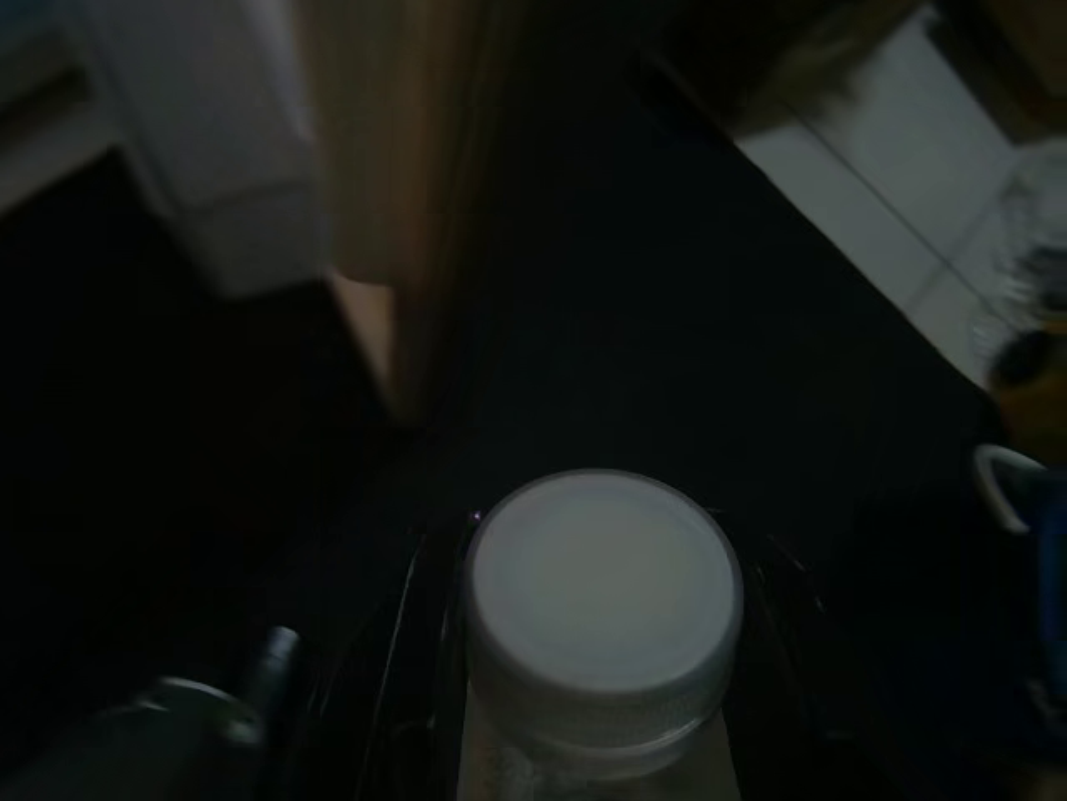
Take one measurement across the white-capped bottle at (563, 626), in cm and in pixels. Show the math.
True size ≈ 3.1 cm
Opposite edges: (467, 626), (741, 626)
Size in pixels = 741 − 467 = 274 px
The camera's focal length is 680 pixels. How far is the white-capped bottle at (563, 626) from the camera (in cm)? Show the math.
Distance from the camera = focal length × true size / size in pixels = 680 × 3.1 / 274 = 7.7 cm
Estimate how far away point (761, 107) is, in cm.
85.4
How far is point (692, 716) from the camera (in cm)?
7.5
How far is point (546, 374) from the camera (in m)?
0.60
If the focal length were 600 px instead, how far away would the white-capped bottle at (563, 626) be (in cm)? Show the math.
Distance from the camera = focal length × true size / size in pixels = 600 × 3.1 / 274 = 6.8 cm
